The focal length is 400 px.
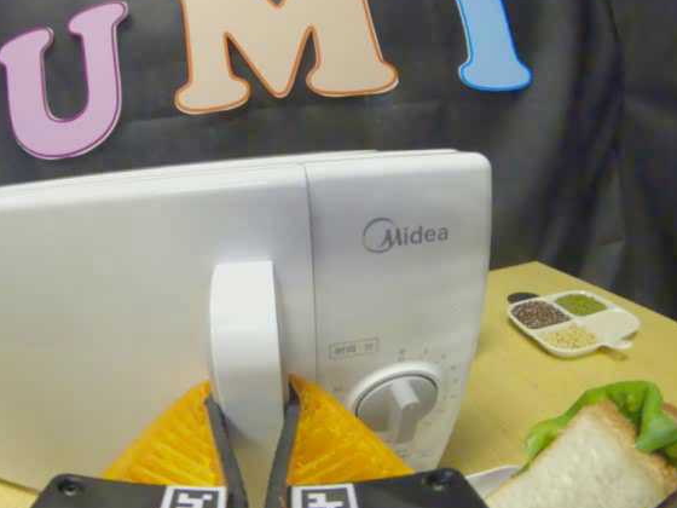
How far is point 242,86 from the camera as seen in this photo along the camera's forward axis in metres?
0.555

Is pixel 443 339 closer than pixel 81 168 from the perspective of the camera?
Yes

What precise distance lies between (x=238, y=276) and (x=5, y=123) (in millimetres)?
774

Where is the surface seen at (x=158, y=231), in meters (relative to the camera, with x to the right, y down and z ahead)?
(-0.060, -0.008, 0.122)

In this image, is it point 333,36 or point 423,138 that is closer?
point 333,36

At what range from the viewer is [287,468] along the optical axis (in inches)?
3.40

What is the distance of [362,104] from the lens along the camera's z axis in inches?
23.51

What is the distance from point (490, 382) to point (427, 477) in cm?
35.3

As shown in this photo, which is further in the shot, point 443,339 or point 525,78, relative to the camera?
point 525,78

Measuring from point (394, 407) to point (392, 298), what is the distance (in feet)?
0.186

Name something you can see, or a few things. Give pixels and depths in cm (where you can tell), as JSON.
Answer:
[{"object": "worktop", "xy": [538, 376], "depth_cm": 37.0}, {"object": "sandwich", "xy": [599, 480]}, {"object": "dial", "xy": [395, 400], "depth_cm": 15.9}, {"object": "upright door handle", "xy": [247, 340], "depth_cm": 11.4}, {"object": "microwave", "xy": [151, 316], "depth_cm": 13.0}]

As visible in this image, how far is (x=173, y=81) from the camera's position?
0.539 m

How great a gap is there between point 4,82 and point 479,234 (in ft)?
2.808

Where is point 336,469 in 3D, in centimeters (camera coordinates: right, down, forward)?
(0.3, 6.4, 8.9)

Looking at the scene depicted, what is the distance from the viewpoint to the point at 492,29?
0.586 m

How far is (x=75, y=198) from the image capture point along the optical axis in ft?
0.366

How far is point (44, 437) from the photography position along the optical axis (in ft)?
0.443

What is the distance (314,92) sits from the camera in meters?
0.578
